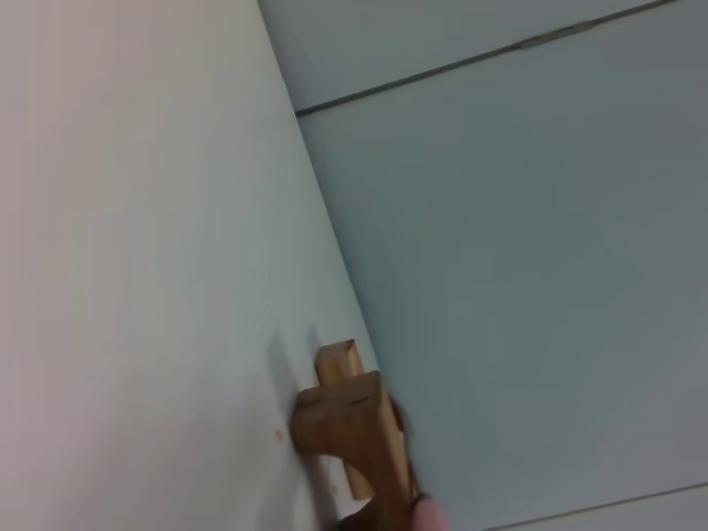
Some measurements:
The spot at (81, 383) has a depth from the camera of 101 millimetres.
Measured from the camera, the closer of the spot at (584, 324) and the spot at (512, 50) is the spot at (512, 50).
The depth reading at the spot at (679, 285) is 510 millimetres.
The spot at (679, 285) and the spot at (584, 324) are 74 millimetres apart.
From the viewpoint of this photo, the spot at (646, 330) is 525 millimetres away.
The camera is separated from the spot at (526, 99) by 463 millimetres.
